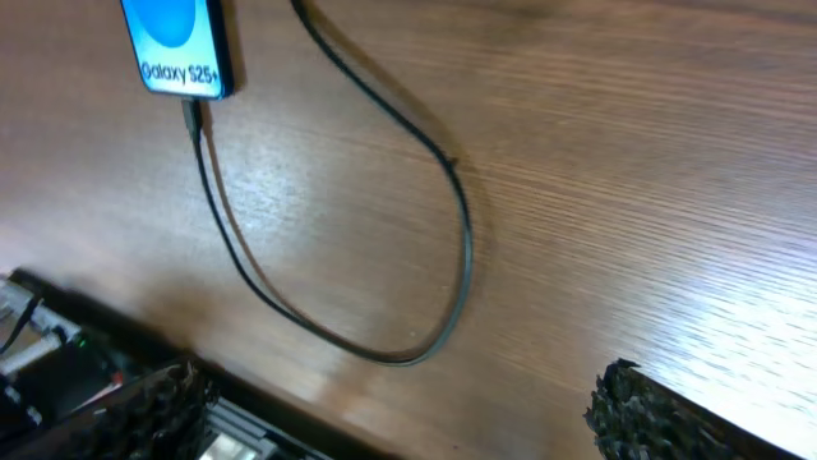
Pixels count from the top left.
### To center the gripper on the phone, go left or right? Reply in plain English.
Pretty sure it's left.

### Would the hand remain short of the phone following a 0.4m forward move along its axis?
no

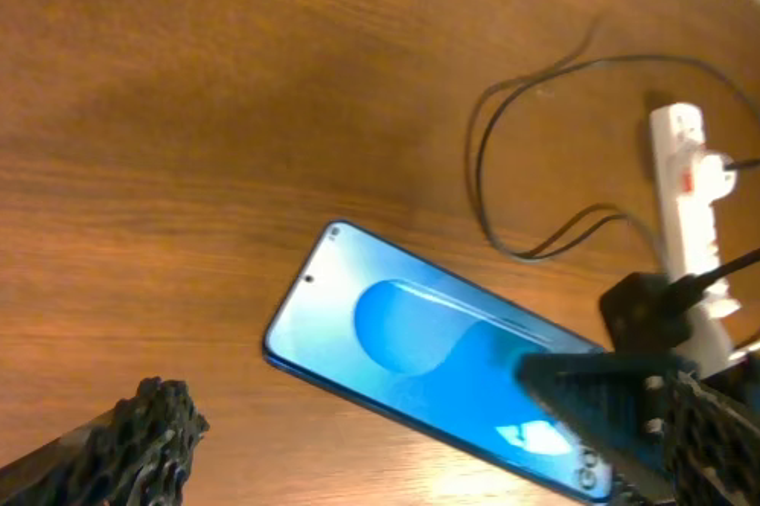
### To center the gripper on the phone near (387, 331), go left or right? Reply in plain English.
Pretty sure it's left.

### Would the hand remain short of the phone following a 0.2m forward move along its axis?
no

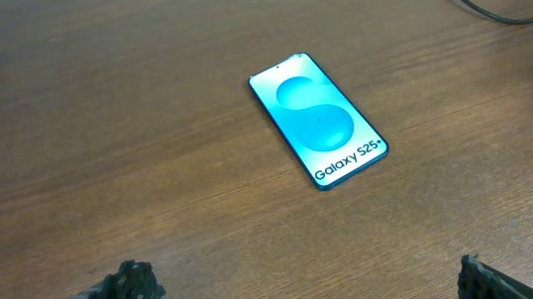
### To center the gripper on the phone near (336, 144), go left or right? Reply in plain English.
Pretty sure it's right.

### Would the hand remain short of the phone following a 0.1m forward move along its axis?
yes

